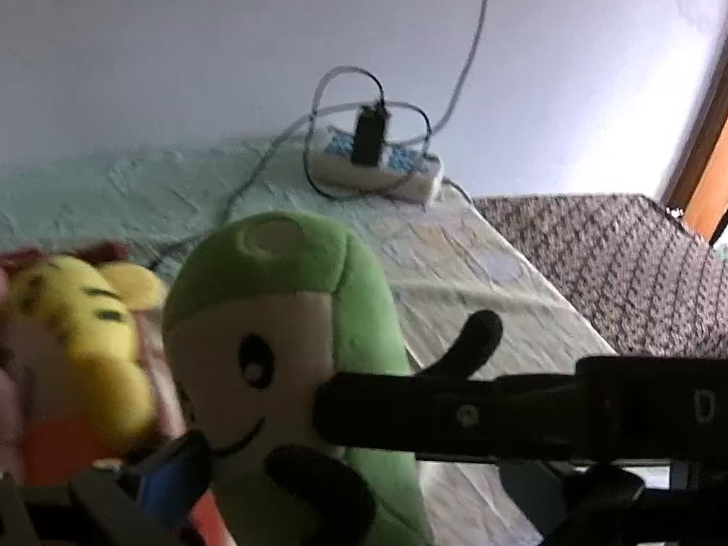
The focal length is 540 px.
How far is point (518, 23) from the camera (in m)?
0.753
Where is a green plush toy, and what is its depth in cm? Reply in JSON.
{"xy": [281, 301], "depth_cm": 11.3}
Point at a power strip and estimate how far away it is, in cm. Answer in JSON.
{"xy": [413, 178], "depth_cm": 63.5}
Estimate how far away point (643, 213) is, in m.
1.117
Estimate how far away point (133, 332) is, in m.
0.227
